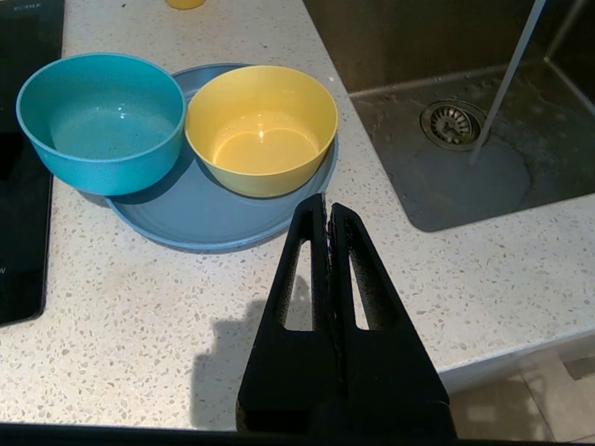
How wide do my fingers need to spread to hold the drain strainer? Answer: 9.7 cm
